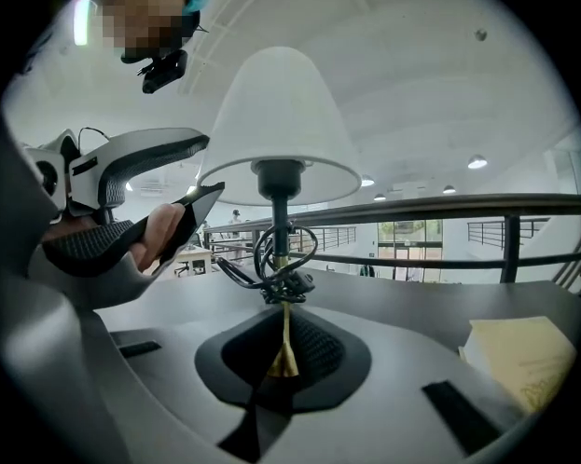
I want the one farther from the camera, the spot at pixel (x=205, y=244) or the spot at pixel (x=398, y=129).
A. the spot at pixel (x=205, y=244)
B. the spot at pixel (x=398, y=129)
B
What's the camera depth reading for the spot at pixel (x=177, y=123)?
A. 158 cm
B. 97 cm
A
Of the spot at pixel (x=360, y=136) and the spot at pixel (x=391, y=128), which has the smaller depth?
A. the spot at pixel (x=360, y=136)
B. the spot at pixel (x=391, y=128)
B
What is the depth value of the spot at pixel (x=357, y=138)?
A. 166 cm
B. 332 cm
B
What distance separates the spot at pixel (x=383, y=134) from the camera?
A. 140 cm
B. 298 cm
B
